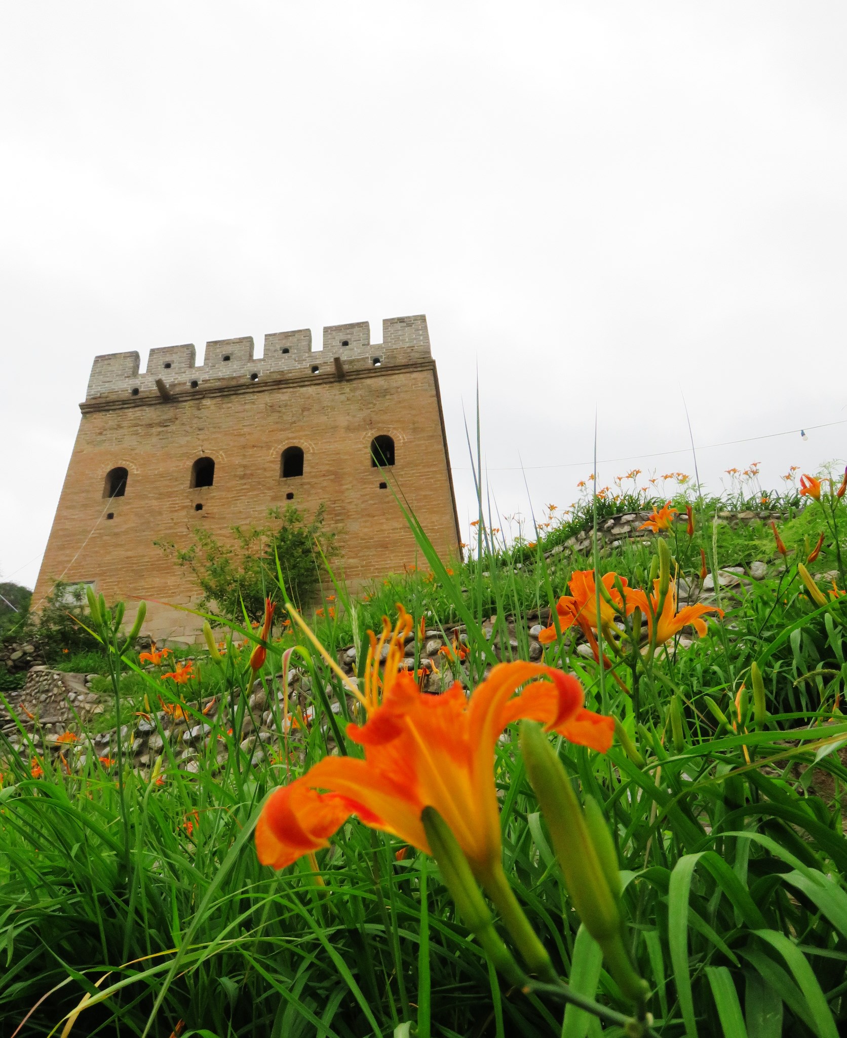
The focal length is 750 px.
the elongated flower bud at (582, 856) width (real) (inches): 0.6
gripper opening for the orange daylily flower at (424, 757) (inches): 4.2
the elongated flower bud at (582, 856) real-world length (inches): 3.4
